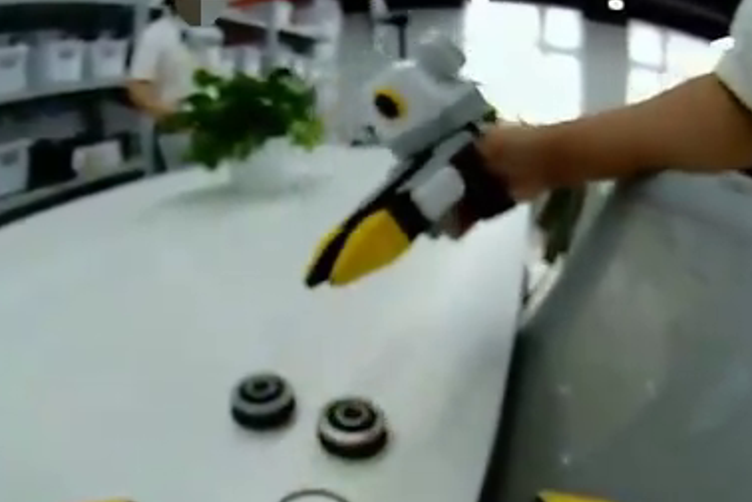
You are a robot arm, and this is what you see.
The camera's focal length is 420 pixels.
Camera directions only: what left/right, up/down and forward/back move takes the small metal wheel at (261, 397) to the plant at (239, 112)? -> left by 5.6 in, up by 18.6 in, forward by 21.7 in
Check this for me: is the small metal wheel wider than 0.99 in? -> yep
